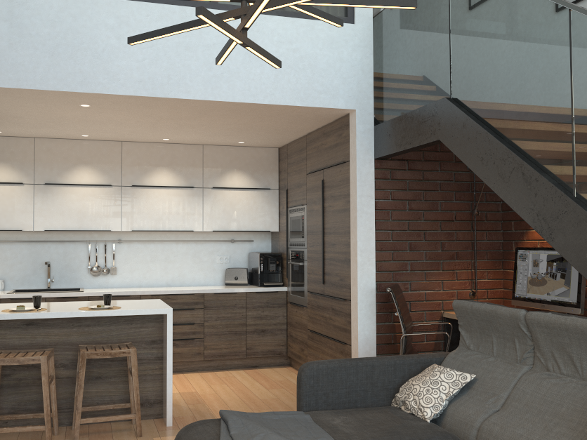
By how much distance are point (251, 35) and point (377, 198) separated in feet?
5.35

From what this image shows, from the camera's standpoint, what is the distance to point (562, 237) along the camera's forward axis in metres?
3.11

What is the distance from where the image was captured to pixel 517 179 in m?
3.43

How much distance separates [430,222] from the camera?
5229mm

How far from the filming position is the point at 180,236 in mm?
6942

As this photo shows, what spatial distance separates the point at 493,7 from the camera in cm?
370

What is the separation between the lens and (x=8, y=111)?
496cm

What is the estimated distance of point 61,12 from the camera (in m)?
4.34

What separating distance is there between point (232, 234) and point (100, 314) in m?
2.90

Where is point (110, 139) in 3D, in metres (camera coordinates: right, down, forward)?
(-1.89, -0.83, 6.35)

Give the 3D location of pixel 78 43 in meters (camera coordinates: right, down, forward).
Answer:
(-1.53, -1.26, 4.37)

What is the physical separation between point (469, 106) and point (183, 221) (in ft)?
11.9

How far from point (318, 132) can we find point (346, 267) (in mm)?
1388

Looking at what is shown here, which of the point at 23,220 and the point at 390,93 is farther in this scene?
the point at 23,220

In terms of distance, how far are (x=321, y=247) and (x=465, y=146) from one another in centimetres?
211

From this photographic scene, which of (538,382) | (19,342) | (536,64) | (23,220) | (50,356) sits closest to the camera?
(538,382)

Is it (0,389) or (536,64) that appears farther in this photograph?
(0,389)

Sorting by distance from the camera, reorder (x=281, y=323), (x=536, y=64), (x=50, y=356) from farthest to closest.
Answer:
(x=281, y=323), (x=50, y=356), (x=536, y=64)

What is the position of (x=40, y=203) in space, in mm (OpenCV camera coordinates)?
(-2552, -163, 6183)

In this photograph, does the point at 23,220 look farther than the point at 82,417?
Yes

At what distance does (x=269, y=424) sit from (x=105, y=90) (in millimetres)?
2666

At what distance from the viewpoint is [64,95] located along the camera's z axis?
4.47 metres

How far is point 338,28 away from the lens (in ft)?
16.5
